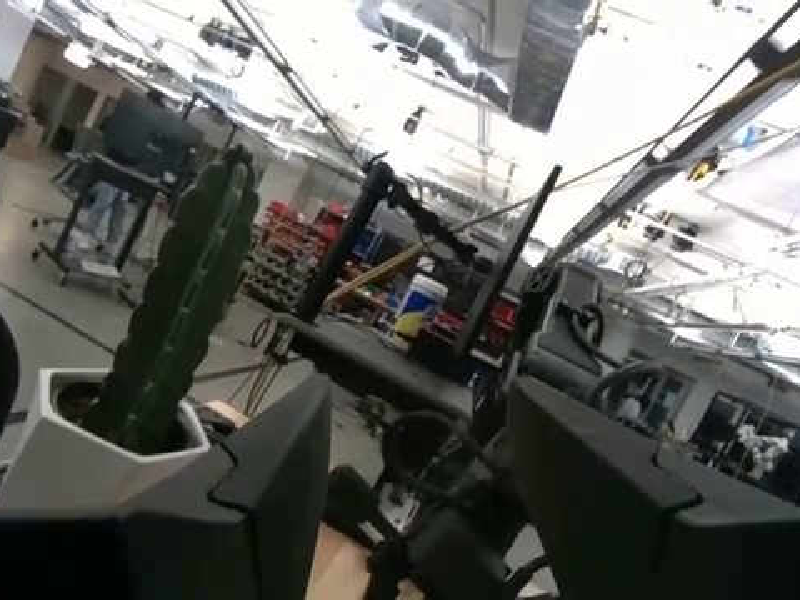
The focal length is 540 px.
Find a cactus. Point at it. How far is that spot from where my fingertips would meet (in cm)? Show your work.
Where the fingertips would meet: at (423, 400), depth ~ 11.0 cm
Cactus: at (192, 282), depth ~ 39.5 cm
Ahead = object depth - fingertip depth = 39.5 - 11.0 = 28.5 cm
Right of the fingertips ~ -14.2 cm
Down from the fingertips ~ -3.6 cm
Straight-line distance = sqrt(ahead**2 + right**2 + down**2) = sqrt(28.5**2 + (-14.2)**2 + (-3.6)**2) = 32.0 cm
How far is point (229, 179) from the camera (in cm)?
39.4
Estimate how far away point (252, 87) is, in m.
4.53
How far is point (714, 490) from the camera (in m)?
0.06
